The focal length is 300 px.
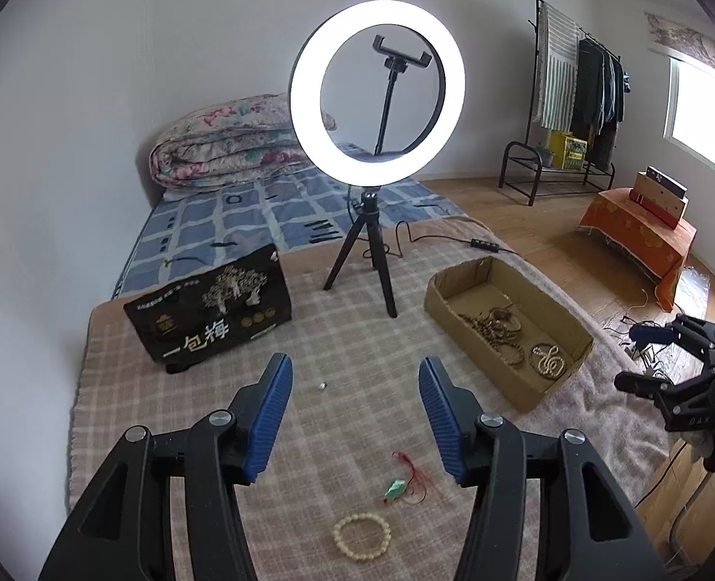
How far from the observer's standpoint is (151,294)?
319 mm

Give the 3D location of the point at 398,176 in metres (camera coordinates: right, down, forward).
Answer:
(0.060, -0.164, 0.406)

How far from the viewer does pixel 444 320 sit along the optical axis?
1.469 ft

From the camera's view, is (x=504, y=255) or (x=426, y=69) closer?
(x=504, y=255)

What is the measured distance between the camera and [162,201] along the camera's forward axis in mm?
995

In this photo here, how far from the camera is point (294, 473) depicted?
0.29 meters

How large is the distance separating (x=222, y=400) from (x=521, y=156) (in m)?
2.36

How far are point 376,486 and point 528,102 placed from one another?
267.6 cm

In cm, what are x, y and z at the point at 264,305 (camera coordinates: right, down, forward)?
(-13.8, 2.3, 43.1)

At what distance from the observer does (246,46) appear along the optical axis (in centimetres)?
101.7

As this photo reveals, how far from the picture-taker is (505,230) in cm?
141.9

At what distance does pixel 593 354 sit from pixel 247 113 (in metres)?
1.22

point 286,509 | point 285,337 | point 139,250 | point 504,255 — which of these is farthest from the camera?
point 139,250

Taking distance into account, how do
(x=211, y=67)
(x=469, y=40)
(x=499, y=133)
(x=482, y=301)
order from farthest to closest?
(x=499, y=133) > (x=469, y=40) > (x=211, y=67) > (x=482, y=301)

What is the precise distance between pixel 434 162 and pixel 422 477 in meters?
2.00

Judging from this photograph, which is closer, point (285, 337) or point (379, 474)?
point (379, 474)

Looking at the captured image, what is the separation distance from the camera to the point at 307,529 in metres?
0.24

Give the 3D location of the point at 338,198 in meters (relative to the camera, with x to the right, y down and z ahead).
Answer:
(-0.059, -0.294, 0.918)

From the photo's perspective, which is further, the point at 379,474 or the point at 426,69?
the point at 426,69

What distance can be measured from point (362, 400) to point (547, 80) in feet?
7.01

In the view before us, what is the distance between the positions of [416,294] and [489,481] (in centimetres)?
48.9

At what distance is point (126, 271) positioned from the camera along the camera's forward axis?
0.63m

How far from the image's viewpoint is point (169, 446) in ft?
0.21
